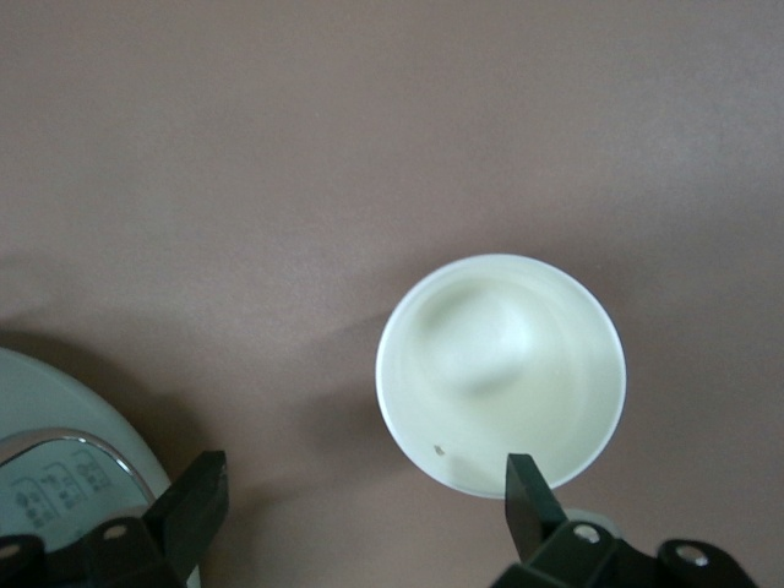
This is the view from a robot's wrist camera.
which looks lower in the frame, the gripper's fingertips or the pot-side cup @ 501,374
the gripper's fingertips
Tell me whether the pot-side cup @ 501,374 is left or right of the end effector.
right
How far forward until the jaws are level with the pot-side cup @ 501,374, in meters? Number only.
0.058
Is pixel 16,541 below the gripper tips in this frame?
yes
